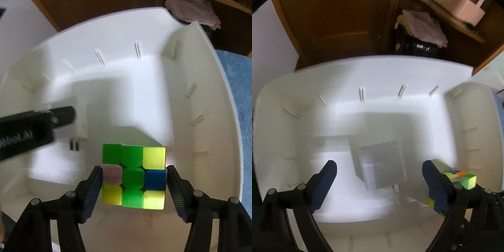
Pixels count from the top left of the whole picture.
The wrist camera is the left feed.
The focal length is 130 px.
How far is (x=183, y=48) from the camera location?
12.8 cm

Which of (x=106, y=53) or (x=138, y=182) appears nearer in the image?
(x=138, y=182)

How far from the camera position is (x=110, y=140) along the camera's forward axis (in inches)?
6.54

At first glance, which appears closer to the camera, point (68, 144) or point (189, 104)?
point (189, 104)

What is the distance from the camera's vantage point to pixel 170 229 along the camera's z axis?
0.373ft

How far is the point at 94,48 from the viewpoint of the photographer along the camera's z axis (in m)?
0.16

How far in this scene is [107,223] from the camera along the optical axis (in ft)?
0.41

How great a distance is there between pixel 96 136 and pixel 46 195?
0.456ft

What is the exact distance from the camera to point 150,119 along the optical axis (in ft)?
0.53

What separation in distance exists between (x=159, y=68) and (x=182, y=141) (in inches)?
4.23

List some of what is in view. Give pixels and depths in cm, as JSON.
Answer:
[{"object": "colourful puzzle cube", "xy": [133, 175], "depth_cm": 9.7}, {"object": "white plug adapter", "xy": [81, 127], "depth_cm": 17.7}, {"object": "white plastic bin", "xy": [203, 74], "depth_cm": 9.9}]

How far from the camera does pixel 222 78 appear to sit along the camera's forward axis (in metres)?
0.07

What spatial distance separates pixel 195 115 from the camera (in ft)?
0.42

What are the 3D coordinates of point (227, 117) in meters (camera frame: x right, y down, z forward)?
(0.070, -0.007, 0.070)

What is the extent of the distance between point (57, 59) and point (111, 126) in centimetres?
14.1

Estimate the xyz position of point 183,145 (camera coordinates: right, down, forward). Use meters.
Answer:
(0.068, 0.023, 0.143)

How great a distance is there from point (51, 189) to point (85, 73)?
0.20 metres

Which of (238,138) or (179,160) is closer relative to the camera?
(238,138)
